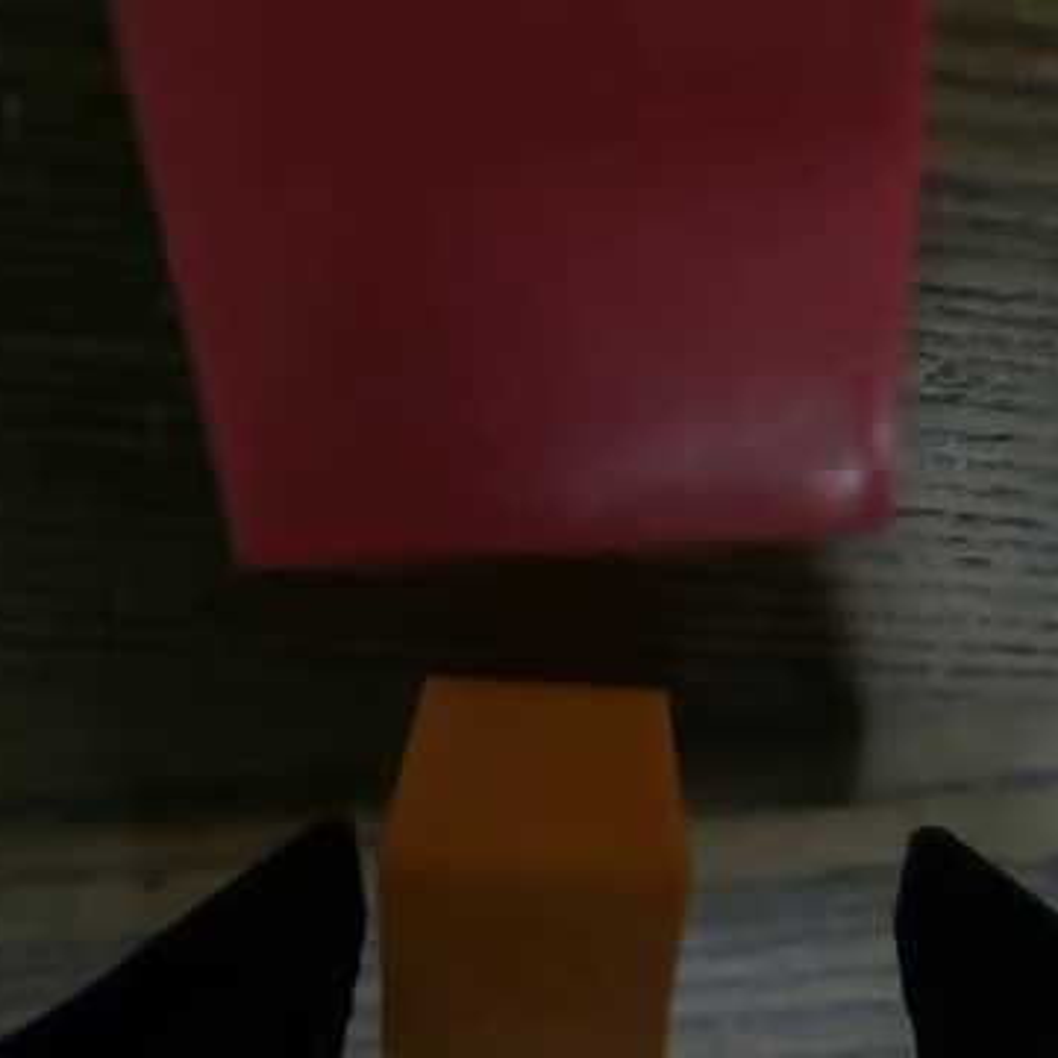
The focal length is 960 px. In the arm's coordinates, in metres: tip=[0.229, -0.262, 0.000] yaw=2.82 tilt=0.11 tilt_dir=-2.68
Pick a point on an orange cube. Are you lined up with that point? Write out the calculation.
Orange cube: at (530, 853)
Going straight down, the gripper lands at: (621, 882)
Gap right in the picture ≈ -0.008 m
Gap up in the picture ≈ 0.015 m
Picture right, in the arm's axes = (cos(yaw), sin(yaw)) = (cos(2.82), sin(2.82)) = (-0.949, 0.316)
Picture up, in the arm's axes = (-sin(yaw), cos(yaw)) = (-0.316, -0.949)
Move = gap right * picture right + gap up * picture up = -0.008 * (-0.949, 0.316) + 0.015 * (-0.316, -0.949) = (0.003, -0.017) m
New position = tip + move = (0.229, -0.262) + (0.003, -0.017) = (0.232, -0.279) m
Distance to move = sqrt(0.003^2 + (-0.017)^2) = 0.017 m
Lined up (within 0.02 m)? 0.017 < 0.02, so yes
